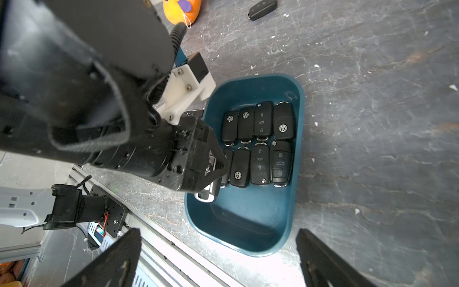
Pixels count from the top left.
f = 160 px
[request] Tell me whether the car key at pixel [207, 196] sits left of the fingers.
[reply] Yes.
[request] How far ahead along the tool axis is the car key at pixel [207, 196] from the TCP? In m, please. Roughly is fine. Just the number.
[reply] 0.10
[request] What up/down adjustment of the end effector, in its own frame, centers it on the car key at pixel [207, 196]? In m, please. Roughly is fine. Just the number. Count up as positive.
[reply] -0.07
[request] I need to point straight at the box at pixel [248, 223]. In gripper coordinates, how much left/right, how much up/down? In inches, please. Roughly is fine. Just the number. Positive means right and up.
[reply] 2, -6
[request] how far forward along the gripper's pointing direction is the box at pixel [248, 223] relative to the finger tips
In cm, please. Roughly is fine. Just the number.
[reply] 12
